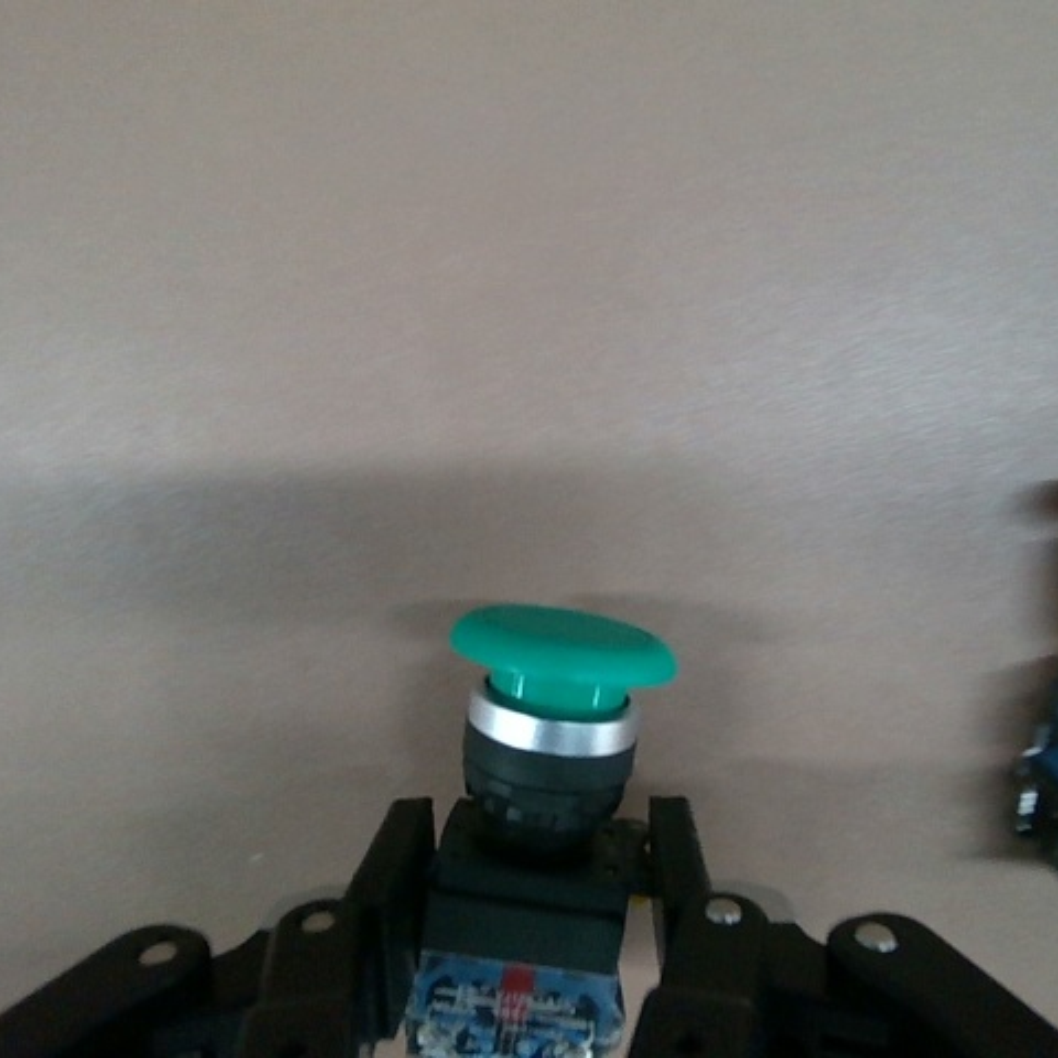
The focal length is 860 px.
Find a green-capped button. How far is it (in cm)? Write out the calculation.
Location: (563, 662)
Edge pixels: (455, 648), (669, 679)
Apparent size = sqrt((669 - 455)^2 + (679 - 648)^2) = 216 px
Actual size: about 3.5 cm
Depth = focal length * actual size / apparent size = 860 * 3.5 / 216 = 13.9 cm
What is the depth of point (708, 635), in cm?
17.4
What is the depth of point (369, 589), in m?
0.175
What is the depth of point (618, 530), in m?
0.173
